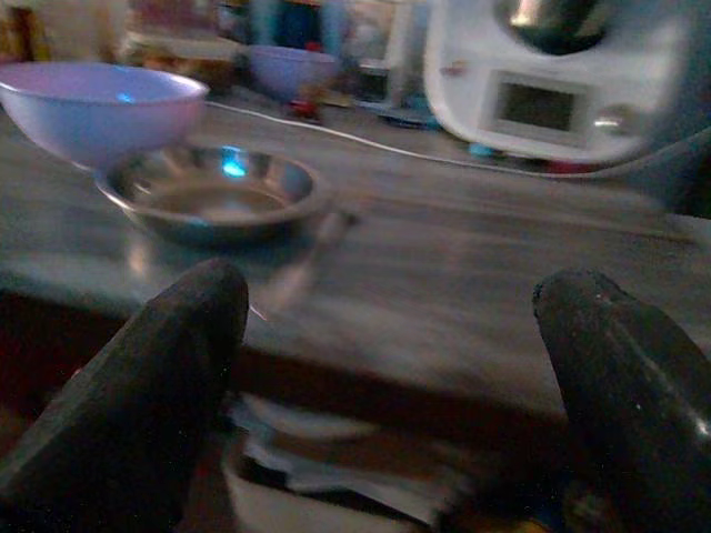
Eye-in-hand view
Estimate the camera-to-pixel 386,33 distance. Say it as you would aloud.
seventy-one centimetres

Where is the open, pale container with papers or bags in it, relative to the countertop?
The open, pale container is under the countertop.

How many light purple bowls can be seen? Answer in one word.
Two

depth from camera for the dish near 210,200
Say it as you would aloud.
thirty-one centimetres

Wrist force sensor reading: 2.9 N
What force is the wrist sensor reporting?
The wrist sensor is reporting a force of 2.9 N.

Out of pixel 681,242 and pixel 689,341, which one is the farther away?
pixel 681,242

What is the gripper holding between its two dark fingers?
Nothing, it is empty

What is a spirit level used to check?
A spirit level is used to check whether a surface is perfectly horizontal or vertical.

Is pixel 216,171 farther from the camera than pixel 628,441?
yes

